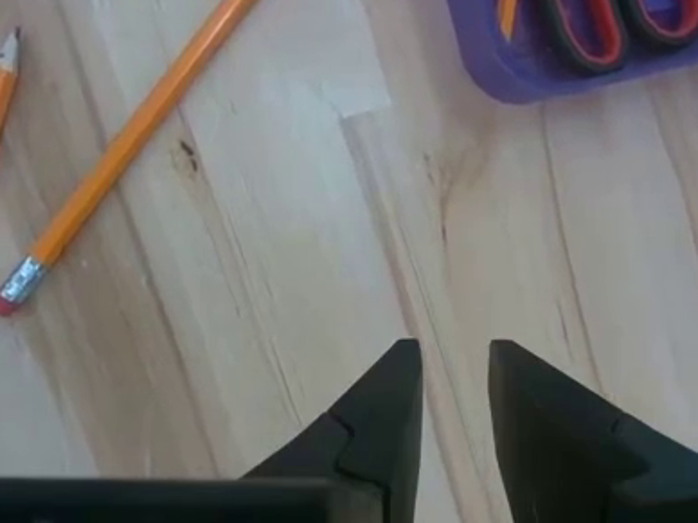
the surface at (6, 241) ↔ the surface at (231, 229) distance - 68 millimeters.
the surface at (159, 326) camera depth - 199 millimeters.
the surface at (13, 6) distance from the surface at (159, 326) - 109 millimeters.
